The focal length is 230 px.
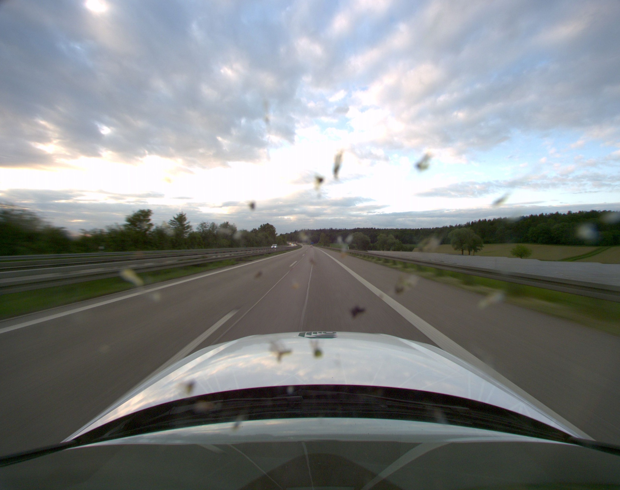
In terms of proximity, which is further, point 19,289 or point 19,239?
point 19,239

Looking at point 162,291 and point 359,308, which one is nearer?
point 359,308

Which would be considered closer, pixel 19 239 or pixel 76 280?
pixel 76 280

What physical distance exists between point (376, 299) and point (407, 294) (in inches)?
49.9

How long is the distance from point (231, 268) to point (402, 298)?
39.9 feet

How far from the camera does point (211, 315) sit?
503 cm

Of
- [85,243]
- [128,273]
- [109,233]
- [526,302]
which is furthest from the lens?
[109,233]

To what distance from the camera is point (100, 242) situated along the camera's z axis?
2928 cm

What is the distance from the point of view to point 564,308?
16.5ft

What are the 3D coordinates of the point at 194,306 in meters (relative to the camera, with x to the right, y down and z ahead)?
(-2.98, 1.55, 5.77)

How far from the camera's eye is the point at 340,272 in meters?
12.8

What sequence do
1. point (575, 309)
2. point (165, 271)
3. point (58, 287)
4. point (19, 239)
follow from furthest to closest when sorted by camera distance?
point (19, 239), point (165, 271), point (58, 287), point (575, 309)

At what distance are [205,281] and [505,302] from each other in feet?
33.5

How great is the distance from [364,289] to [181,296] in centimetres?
577

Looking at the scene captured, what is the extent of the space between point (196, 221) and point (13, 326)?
5772 cm

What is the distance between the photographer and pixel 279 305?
5809 mm

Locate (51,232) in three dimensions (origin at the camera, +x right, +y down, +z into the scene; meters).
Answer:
(-27.66, -1.10, 24.41)

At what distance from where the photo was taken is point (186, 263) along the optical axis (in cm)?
1364

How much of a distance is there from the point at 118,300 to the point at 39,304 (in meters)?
1.60

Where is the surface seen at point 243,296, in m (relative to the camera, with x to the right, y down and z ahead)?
(-2.07, 1.54, 6.80)

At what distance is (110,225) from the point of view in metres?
32.2

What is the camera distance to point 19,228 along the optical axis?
21210 millimetres

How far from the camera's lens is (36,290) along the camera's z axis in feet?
21.6
